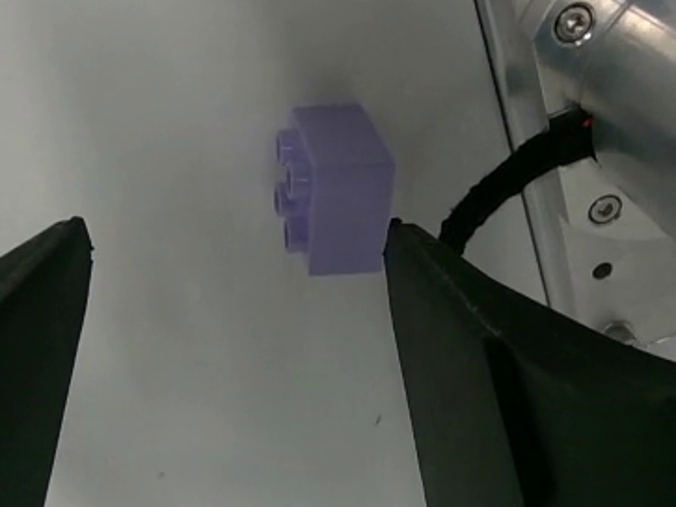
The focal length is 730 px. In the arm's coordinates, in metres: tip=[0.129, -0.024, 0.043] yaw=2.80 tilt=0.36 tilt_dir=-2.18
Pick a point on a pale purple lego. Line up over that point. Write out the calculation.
Pale purple lego: pixel (334, 189)
Spot straight below the gripper: (223, 129)
Error right in the picture ≈ 0.025 m
Error up in the picture ≈ -0.002 m
Picture right, in the arm's axes = (cos(yaw), sin(yaw)) = (cos(2.80), sin(2.80)) = (-0.942, 0.335)
Picture up, in the arm's axes = (-sin(yaw), cos(yaw)) = (-0.335, -0.942)
Move = error right × picture right + error up × picture up = 0.025 × (-0.942, 0.335) + (-0.002) × (-0.335, -0.942) = (-0.023, 0.010) m
New position = tip + move = (0.129, -0.024) + (-0.023, 0.010) = (0.106, -0.014) m
Distance to move = √((-0.023)² + 0.010²) = 0.025 m
Already lined up (within 0.02 m)? 0.025 ≥ 0.02, so no
